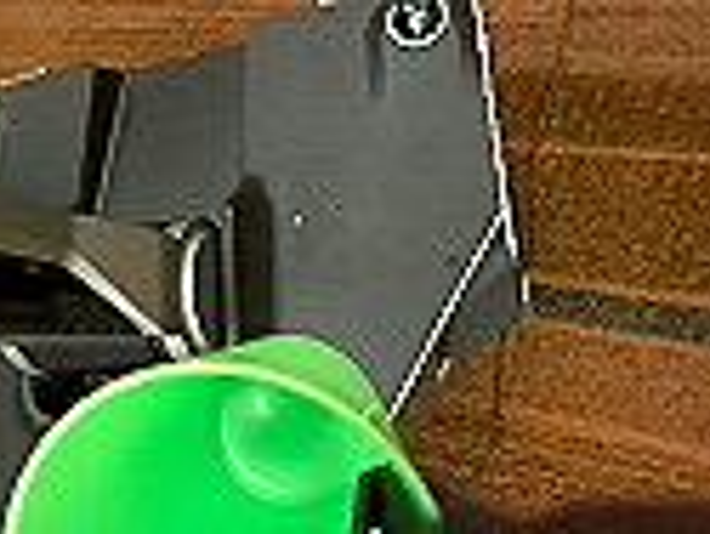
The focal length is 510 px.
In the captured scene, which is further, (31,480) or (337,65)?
(337,65)

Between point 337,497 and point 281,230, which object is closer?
point 337,497

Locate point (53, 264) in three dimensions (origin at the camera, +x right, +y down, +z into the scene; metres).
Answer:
(-0.175, -0.002, 0.286)

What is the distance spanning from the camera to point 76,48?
0.927 m

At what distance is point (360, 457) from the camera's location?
0.161 metres

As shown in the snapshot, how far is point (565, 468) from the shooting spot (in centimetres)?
65.2

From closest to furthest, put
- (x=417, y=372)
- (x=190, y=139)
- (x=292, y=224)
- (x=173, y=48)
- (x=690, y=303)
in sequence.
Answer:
(x=417, y=372) < (x=292, y=224) < (x=190, y=139) < (x=690, y=303) < (x=173, y=48)

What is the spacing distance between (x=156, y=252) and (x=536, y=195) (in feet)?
1.705

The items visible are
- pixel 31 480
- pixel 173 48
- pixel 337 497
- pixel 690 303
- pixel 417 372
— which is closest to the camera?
pixel 31 480

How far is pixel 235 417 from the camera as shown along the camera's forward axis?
0.174 m

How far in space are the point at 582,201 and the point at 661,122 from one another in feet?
0.457

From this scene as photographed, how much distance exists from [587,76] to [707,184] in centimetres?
20.1

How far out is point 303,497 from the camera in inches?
6.61

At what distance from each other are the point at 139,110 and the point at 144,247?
12.34 inches

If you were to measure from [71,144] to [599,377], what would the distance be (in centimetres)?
68.1

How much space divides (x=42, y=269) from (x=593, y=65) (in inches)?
27.82

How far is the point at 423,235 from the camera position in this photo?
16.72 inches

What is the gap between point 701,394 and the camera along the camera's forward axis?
63.7 cm

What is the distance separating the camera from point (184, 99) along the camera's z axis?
1.862 ft

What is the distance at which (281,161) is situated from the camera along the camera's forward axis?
0.468 meters

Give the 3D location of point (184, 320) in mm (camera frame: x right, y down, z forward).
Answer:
(-125, 40, 368)

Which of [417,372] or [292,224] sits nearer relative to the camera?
[417,372]

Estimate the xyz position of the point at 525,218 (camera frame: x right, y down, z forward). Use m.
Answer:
(0.224, -0.064, 0.698)
